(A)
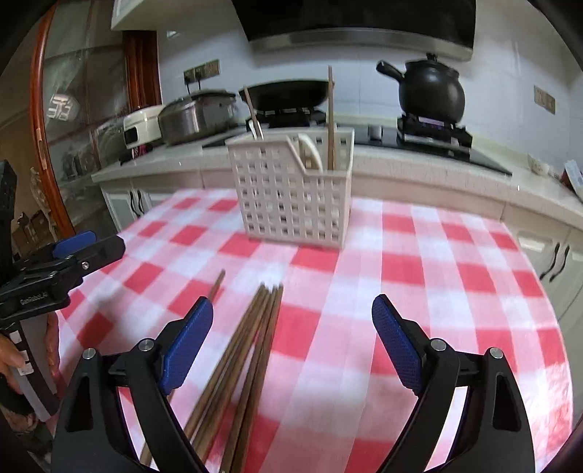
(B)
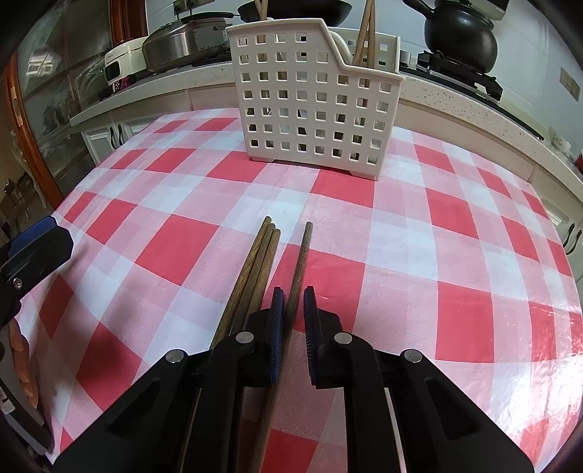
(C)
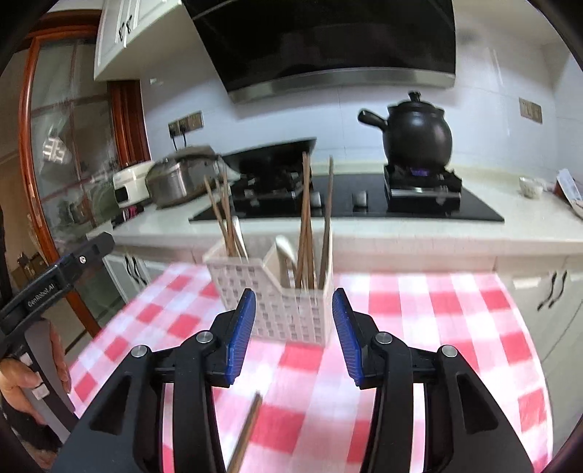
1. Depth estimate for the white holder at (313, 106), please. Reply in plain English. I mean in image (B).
Around 16.5 centimeters.
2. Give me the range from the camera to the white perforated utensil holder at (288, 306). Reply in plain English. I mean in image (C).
Depth: 25.8 centimeters.
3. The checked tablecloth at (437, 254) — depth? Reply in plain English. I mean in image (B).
Somewhere near 14.8 centimeters.
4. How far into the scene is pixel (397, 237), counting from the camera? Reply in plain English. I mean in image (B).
Its depth is about 16.0 centimeters.
